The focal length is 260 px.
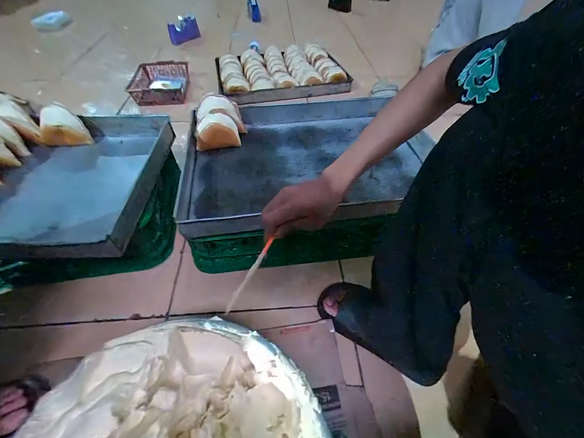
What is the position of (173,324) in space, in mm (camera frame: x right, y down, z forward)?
(-179, 160, 408)

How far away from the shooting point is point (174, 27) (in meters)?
1.655

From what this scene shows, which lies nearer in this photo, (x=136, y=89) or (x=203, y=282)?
(x=203, y=282)

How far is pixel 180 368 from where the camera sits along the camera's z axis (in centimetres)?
38.0

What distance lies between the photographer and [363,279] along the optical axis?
658 millimetres

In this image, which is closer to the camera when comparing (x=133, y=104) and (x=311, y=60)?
(x=133, y=104)

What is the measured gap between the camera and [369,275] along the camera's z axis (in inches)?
26.16

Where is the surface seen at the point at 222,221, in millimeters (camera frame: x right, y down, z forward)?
(-133, 5, 510)

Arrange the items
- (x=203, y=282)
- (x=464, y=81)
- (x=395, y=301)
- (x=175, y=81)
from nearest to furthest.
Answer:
(x=464, y=81) < (x=395, y=301) < (x=203, y=282) < (x=175, y=81)

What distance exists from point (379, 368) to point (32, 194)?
0.903 meters

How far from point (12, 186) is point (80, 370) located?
57.8cm

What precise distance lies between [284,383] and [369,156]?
0.368 meters

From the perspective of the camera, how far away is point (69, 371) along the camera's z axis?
1.728 ft

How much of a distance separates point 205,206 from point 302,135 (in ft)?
1.202

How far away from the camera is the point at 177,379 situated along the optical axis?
0.371 m

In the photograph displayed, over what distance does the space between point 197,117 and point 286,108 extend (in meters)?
0.257

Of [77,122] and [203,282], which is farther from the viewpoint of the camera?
[77,122]

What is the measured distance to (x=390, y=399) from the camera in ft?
1.873

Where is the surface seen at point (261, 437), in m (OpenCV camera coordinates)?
(-0.040, 0.291, 0.356)

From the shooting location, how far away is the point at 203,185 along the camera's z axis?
639 millimetres

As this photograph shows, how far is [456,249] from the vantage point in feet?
1.352

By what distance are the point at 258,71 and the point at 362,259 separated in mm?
1024

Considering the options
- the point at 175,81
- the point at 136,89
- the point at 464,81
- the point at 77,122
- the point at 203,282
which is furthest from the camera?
the point at 175,81
